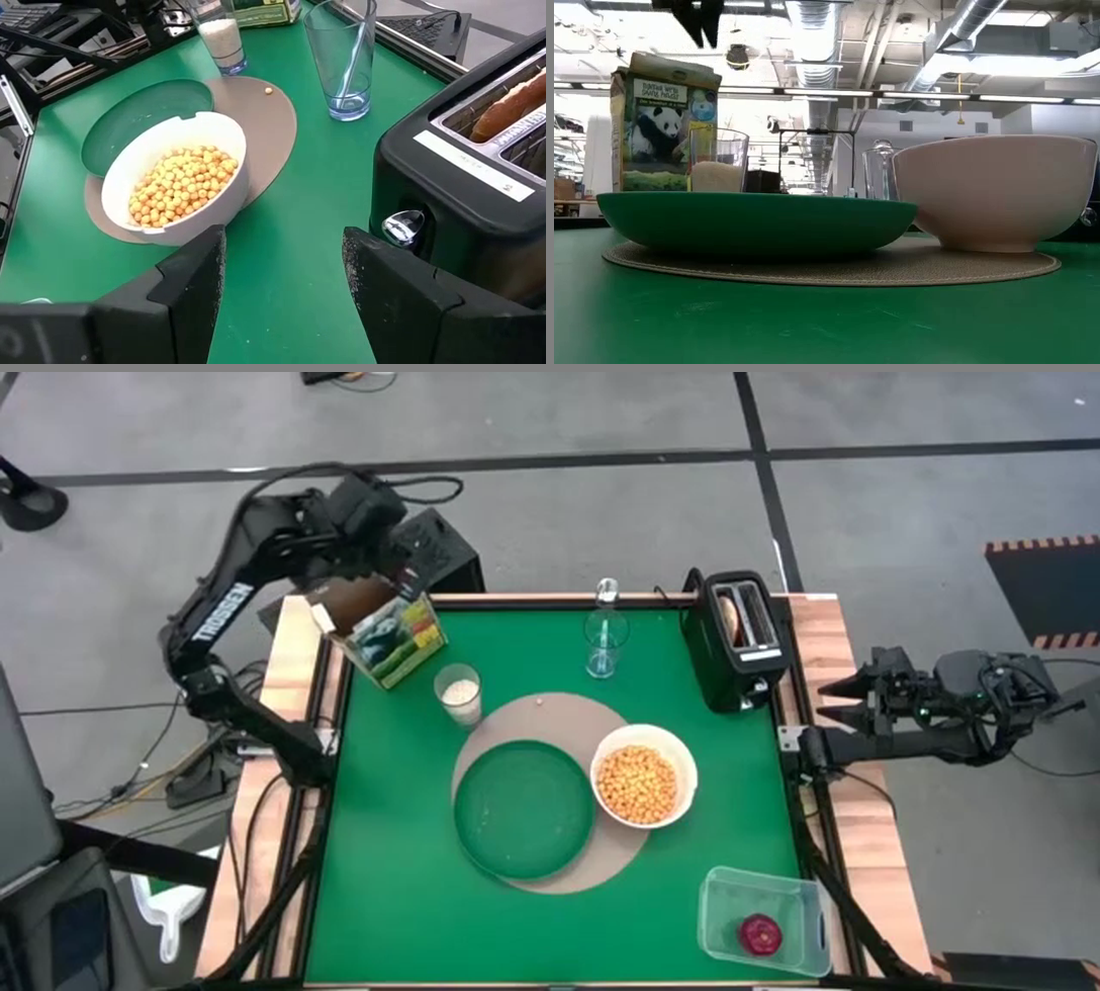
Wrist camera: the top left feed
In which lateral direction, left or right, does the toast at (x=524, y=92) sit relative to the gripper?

right

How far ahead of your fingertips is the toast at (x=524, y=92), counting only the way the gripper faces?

approximately 140mm

